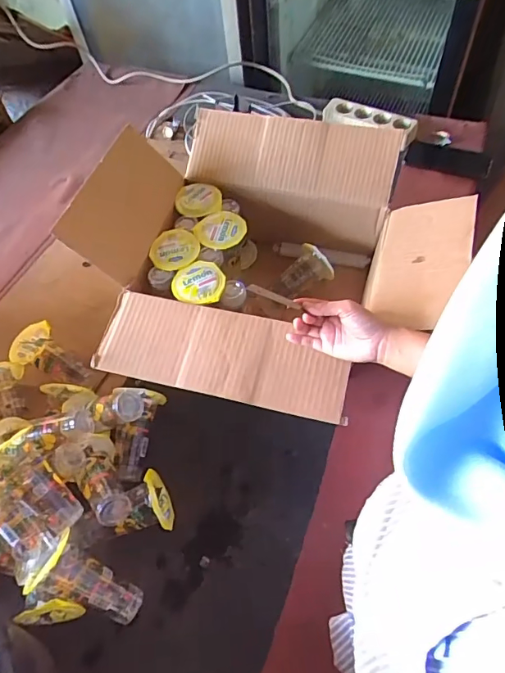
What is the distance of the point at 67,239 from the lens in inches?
24.13

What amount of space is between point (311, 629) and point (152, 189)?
2.127ft

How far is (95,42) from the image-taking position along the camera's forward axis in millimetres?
1408

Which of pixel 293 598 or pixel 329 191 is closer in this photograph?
pixel 293 598

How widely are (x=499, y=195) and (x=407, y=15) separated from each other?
2.732ft

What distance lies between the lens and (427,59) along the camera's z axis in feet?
4.310

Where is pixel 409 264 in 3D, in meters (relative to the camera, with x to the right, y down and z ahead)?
(0.211, -0.098, 0.625)

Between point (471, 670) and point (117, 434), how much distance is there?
0.516m

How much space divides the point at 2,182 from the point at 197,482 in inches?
29.82

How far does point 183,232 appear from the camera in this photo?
70.7 cm

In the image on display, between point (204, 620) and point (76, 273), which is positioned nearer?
point (204, 620)

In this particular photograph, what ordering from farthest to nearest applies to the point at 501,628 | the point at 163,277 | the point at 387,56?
1. the point at 387,56
2. the point at 163,277
3. the point at 501,628

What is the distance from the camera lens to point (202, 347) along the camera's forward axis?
60.0 cm

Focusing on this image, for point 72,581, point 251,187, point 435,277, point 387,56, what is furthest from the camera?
point 387,56

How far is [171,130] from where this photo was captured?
3.415 feet

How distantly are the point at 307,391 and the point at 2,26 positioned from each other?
1.213 m

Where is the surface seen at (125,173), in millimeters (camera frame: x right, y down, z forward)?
(-191, -247, 701)

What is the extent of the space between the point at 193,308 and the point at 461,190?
25.55 inches

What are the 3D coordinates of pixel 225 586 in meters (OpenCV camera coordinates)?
(-0.034, 0.306, 0.568)

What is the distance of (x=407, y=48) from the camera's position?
1.359m

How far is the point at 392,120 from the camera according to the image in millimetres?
1003

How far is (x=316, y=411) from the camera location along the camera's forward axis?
22.24 inches

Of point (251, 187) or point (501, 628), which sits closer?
point (501, 628)
